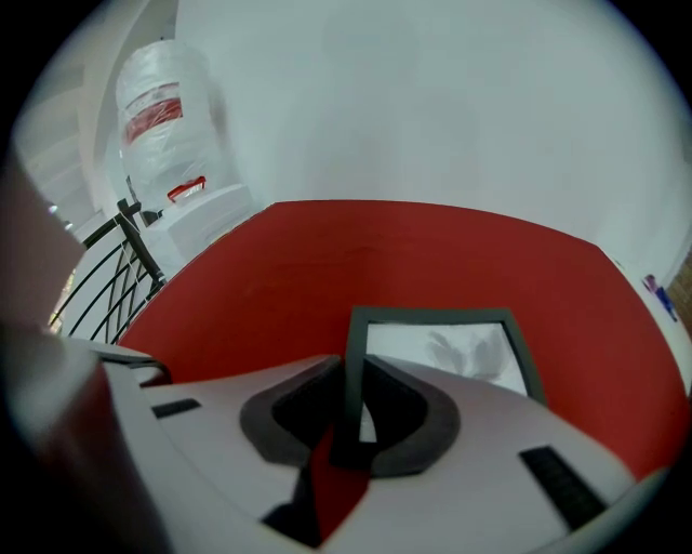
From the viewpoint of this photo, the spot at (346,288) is 18 cm away.
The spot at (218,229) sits 35 cm from the camera.
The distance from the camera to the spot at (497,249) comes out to 22 cm.
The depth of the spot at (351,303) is 16 cm.
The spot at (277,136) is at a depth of 36 cm.
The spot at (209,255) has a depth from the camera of 27 cm.
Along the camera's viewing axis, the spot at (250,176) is 45 cm out.
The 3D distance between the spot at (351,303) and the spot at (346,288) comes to 2 cm.
